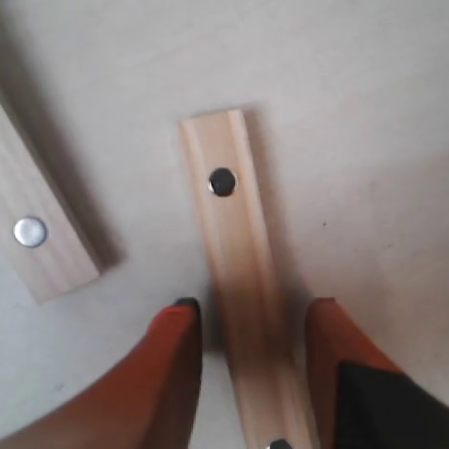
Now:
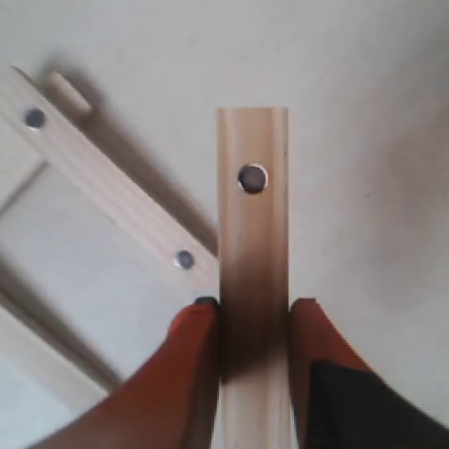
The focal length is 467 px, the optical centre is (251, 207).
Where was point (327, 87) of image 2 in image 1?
[315, 63]
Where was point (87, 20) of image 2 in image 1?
out of view
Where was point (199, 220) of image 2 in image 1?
[75, 179]
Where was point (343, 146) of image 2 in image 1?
[309, 148]
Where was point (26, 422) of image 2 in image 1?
out of view
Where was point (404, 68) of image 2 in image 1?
[417, 76]
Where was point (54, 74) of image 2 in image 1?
out of view
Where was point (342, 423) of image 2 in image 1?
on the gripper
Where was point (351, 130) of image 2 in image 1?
[326, 132]
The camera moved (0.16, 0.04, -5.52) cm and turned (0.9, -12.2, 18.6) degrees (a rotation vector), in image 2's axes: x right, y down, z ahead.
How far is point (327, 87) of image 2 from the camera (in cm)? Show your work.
In image 1: (315, 63)
Lens distortion: small
Corrected for the turn = (315, 63) rotated by (-0.9, 12.2, -18.6) degrees = (367, 35)
Parallax in y = 35 - 87 = -52 px
Pixels from centre = 35 - 207 = -172 px
Depth = (focal length * move down - pixels from centre * move ahead) / parallax = (467 * 0.04 - (-172) * (-5.52)) / (-52) = (18.68 - 949.44) / (-52) = -930.76 / (-52) = 17.9 cm
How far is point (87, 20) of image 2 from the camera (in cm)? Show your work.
In image 1: out of view, so can't triangulate
Estimated depth ~ 18.3 cm
